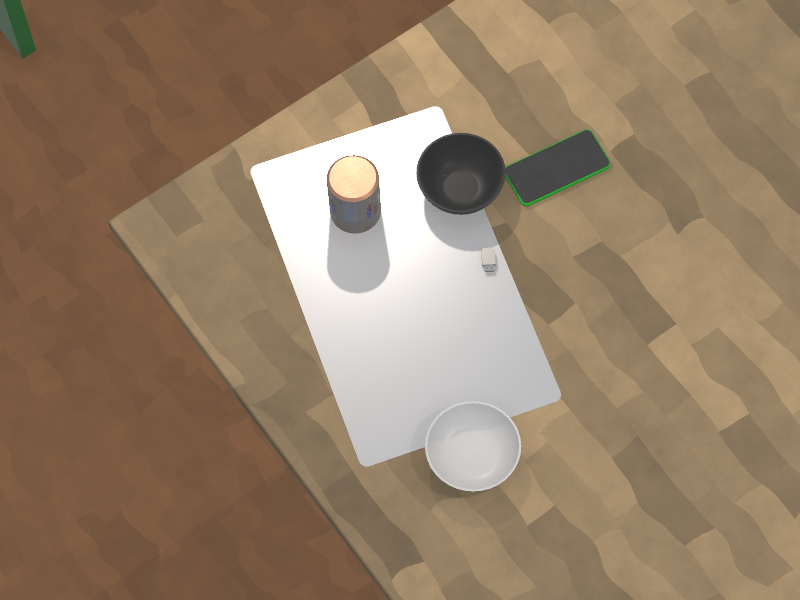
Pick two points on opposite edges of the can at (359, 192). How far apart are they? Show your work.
Physical span ≈ 7.2 cm
Edges: (328, 196), (379, 191)
Span in the image = √((379 - 328)² + (196 - 191)²) = 51 px
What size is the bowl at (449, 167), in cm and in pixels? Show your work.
Physical span ≈ 12.5 cm
Edges: (422, 154), (499, 192)
Span in the image = √((499 - 422)² + (192 - 154)²) = 86 px
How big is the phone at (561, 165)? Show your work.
Physical span ≈ 14.6 cm
Edges: (512, 188), (601, 147)
Span in the image = √((601 - 512)² + (188 - 147)²) = 98 px
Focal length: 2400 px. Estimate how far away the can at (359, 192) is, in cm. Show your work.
Distance from the camera = focal length · physical span / span in the image = 2400 · 7.2 / 51 = 338.8 cm
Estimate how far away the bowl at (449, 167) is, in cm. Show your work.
Distance from the camera = focal length · physical span / span in the image = 2400 · 12.5 / 86 = 348.8 cm
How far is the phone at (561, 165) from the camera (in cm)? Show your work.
Distance from the camera = focal length · physical span / span in the image = 2400 · 14.6 / 98 = 357.6 cm
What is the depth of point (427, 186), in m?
3.47
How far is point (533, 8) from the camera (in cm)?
361.3
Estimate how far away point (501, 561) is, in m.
3.26
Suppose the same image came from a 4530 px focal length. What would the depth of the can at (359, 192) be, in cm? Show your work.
Distance from the camera = focal length · physical span / span in the image = 4530 · 7.2 / 51 = 639.5 cm
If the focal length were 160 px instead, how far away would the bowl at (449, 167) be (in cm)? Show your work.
Distance from the camera = focal length · physical span / span in the image = 160 · 12.5 / 86 = 23.3 cm
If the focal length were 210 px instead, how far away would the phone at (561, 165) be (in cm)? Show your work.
Distance from the camera = focal length · physical span / span in the image = 210 · 14.6 / 98 = 31.3 cm
